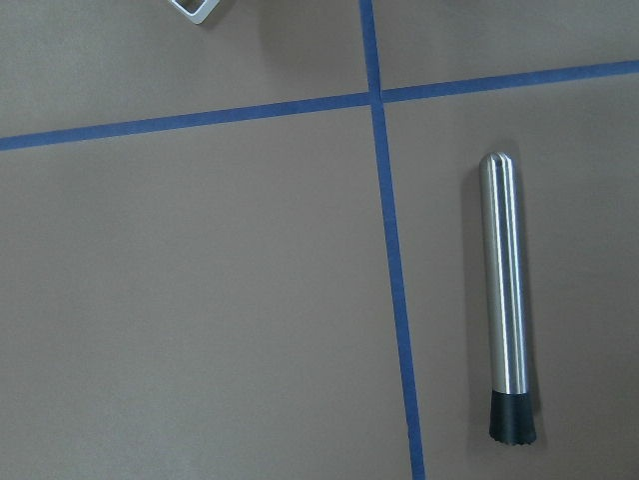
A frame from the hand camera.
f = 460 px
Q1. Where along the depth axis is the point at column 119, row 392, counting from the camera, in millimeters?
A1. 363 mm

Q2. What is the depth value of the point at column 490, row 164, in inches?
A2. 13.2 in

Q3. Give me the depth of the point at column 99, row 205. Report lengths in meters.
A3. 0.359 m

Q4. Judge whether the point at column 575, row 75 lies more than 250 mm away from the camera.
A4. yes

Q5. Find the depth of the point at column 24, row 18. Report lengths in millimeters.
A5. 357 mm

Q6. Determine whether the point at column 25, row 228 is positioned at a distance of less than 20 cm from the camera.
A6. no

